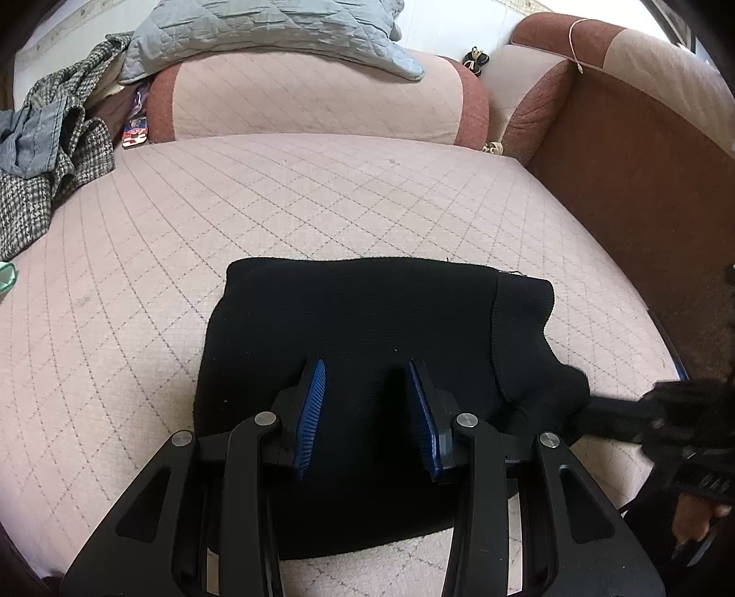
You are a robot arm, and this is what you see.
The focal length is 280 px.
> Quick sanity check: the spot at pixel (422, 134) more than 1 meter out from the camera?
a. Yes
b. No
b
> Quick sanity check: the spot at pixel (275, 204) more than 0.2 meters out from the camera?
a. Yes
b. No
a
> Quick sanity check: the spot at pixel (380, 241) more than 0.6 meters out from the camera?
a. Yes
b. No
b
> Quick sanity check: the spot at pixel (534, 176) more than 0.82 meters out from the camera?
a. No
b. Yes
a
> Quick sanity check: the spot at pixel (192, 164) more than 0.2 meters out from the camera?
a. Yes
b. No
a
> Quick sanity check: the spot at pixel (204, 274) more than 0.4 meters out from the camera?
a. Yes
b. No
b
